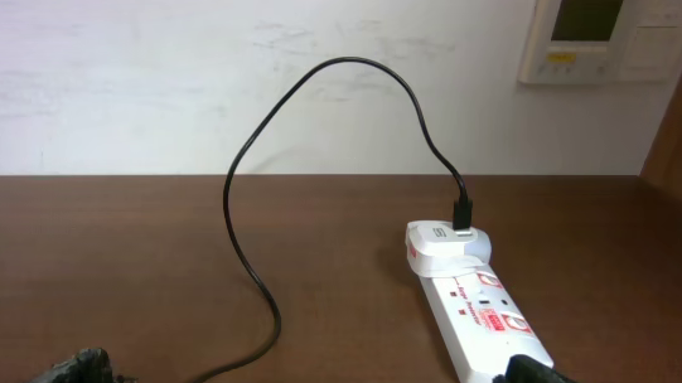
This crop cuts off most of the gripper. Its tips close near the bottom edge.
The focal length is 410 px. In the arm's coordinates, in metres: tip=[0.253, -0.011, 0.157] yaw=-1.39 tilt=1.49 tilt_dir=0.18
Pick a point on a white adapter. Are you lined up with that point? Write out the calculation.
White adapter: pixel (485, 330)
Going straight down, the gripper lands: below the picture
Error right in the picture ≈ 0.128 m
Error up in the picture ≈ 0.157 m
Picture right, in the arm's axes = (cos(yaw), sin(yaw)) = (cos(-1.39), sin(-1.39)) = (0.180, -0.984)
Picture up, in the arm's axes = (-sin(yaw), cos(yaw)) = (0.984, 0.180)
Move = error right × picture right + error up × picture up = 0.128 × (0.180, -0.984) + 0.157 × (0.984, 0.180) = (0.178, -0.098) m
New position = tip + move = (0.253, -0.011) + (0.178, -0.098) = (0.431, -0.109) m
Distance to move = √(0.178² + (-0.098)²) = 0.203 m
Lined up (within 0.02 m)? 0.203 ≥ 0.02, so no
